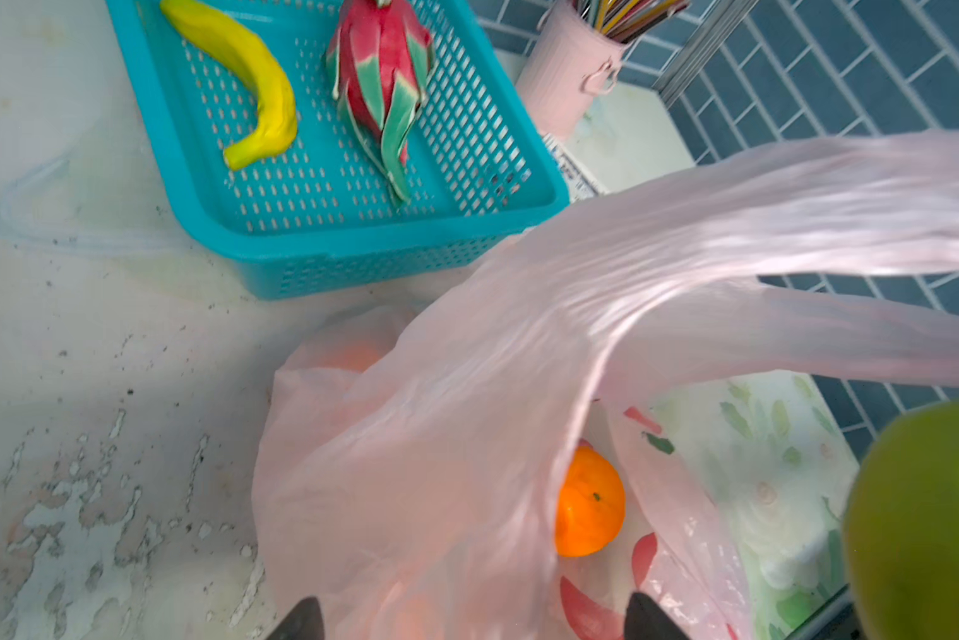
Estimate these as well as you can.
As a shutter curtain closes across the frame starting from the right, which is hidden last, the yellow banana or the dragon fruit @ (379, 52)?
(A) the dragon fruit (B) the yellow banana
(B) the yellow banana

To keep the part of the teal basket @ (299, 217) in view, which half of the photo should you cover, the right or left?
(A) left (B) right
(B) right

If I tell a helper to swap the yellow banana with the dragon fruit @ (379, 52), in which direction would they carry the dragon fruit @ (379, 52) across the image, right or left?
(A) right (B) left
(B) left

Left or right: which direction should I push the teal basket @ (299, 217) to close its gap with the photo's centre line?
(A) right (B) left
(A) right

